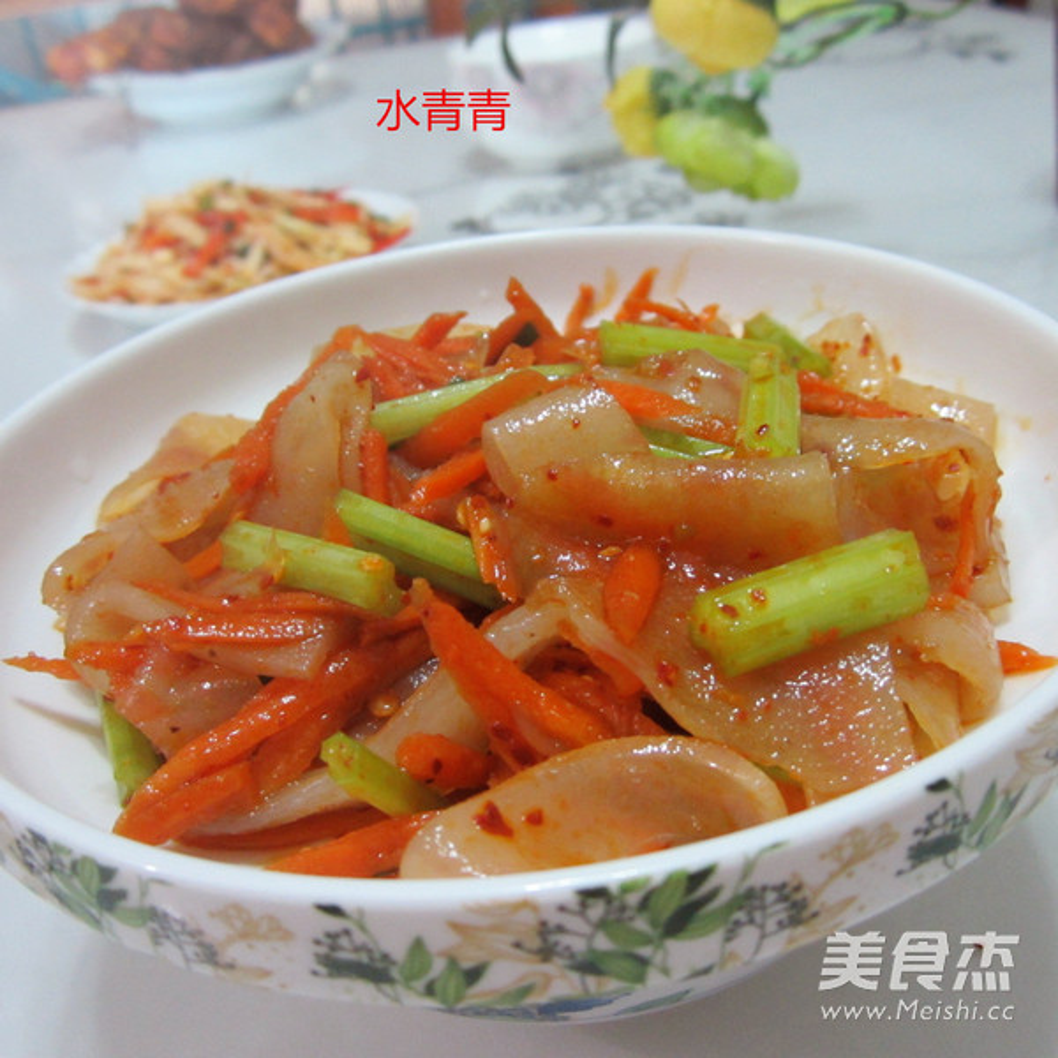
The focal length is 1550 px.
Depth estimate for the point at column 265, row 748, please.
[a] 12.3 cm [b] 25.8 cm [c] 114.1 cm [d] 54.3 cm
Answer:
b
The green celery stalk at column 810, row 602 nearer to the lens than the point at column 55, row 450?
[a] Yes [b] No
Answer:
a
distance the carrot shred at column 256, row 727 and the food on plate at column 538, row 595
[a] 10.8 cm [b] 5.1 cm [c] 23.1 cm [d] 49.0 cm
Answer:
b
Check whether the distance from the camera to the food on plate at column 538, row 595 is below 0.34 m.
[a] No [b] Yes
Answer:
b
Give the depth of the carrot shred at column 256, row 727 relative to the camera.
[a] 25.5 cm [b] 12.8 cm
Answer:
a
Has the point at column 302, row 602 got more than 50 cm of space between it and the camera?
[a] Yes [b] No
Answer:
b
